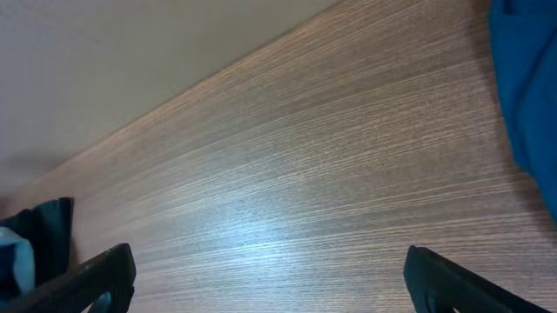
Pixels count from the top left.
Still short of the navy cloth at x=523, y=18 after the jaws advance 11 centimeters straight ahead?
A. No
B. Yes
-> B
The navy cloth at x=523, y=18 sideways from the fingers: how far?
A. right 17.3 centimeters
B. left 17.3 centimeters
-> A
